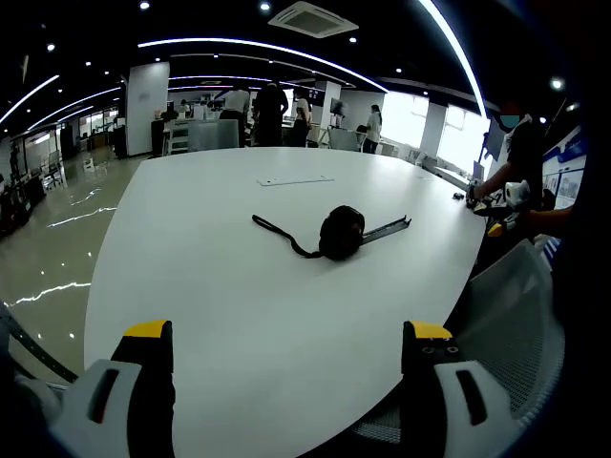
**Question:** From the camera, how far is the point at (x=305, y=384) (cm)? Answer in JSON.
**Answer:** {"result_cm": 16.2}

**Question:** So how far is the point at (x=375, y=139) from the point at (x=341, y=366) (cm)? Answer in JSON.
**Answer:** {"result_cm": 459.7}

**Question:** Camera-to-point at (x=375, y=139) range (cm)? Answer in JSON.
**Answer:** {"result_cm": 389.2}

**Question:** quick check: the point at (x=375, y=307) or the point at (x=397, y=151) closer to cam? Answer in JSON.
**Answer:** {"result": "point at (x=375, y=307)"}

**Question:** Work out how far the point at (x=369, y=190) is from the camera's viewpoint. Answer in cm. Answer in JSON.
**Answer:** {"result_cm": 68.8}

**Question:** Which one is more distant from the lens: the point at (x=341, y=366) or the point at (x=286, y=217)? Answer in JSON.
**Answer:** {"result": "point at (x=286, y=217)"}

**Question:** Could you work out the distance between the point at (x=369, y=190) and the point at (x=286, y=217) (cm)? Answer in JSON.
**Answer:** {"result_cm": 39.6}

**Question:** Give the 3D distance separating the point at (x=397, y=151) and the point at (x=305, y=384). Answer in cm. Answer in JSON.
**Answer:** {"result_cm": 613.4}

